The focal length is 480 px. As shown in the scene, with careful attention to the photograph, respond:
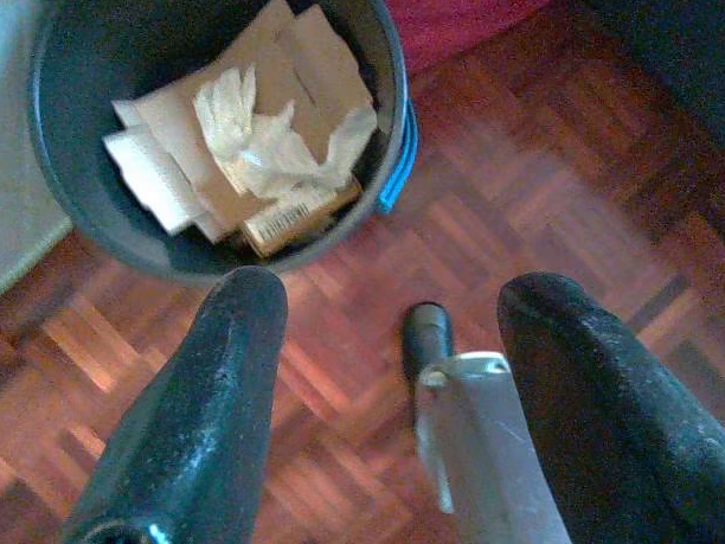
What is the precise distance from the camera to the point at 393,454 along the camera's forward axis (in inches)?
25.73

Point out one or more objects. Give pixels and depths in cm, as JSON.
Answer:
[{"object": "dark waste bin", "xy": [84, 209], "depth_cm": 42.3}]

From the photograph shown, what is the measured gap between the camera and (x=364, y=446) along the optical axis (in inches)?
25.67

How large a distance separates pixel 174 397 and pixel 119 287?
67.1 centimetres

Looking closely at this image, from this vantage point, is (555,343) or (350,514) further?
(350,514)

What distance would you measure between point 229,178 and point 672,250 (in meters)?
0.591

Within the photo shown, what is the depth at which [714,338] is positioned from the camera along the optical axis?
0.656 meters

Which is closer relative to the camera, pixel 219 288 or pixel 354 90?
pixel 219 288

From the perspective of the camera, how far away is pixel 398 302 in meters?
0.654

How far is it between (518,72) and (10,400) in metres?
0.834

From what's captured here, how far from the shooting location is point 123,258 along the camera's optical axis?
0.419 meters

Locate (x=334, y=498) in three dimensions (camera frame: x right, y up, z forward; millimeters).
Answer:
(-39, -307, 650)

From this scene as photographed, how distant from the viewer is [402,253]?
0.654 m

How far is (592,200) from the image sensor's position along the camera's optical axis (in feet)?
2.155

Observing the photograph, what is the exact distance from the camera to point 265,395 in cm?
7.9

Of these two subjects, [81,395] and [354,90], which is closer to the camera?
[354,90]

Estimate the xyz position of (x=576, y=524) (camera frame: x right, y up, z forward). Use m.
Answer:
(0.033, -0.039, 0.074)

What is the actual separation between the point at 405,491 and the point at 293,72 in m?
0.543
